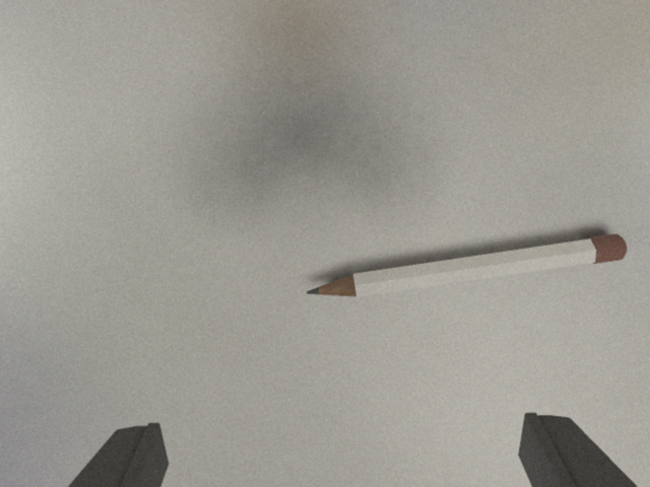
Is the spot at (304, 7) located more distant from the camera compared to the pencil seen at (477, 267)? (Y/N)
N
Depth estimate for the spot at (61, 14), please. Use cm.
Around 12.0 cm
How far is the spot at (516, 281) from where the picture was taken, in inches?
Around 6.2 in
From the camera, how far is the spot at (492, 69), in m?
Around 0.130 m
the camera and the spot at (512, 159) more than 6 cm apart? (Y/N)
Y
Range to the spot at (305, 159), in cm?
Around 13.8 cm
